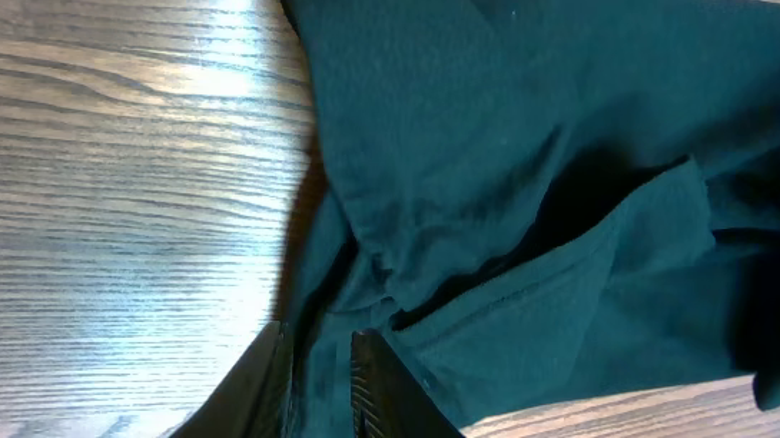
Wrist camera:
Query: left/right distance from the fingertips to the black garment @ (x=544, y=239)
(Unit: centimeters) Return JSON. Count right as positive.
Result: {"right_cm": 10.3}
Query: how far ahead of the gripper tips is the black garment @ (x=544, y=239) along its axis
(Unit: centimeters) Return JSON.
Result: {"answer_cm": 11.2}
